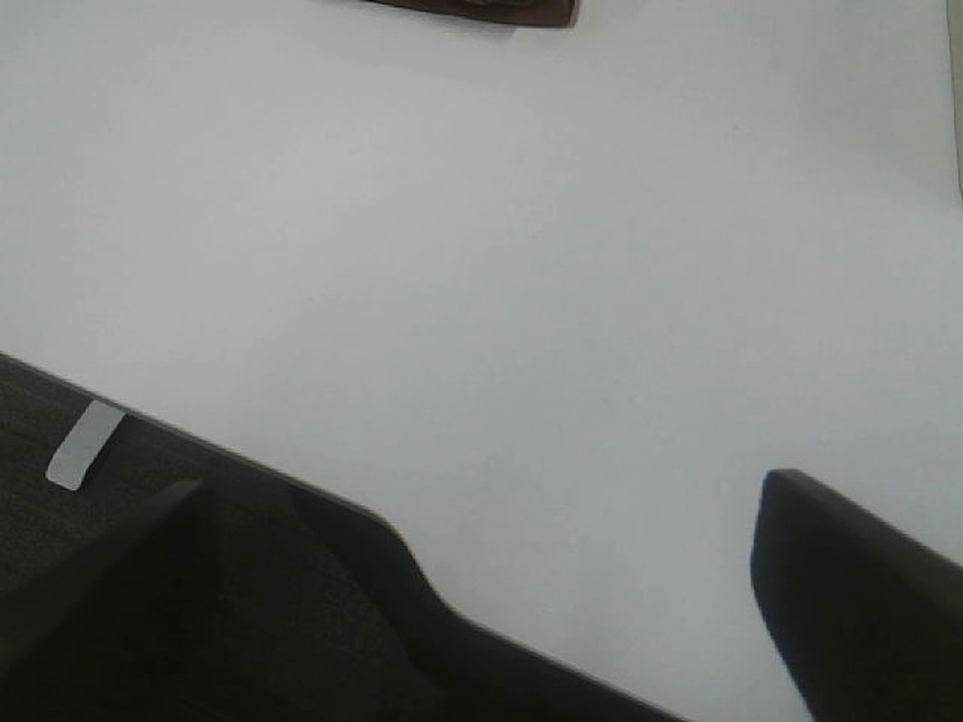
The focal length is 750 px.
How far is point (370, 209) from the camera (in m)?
0.422
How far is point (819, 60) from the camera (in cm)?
46.1
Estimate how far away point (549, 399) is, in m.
0.367
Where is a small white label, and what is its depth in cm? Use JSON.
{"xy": [86, 445], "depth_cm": 122.9}
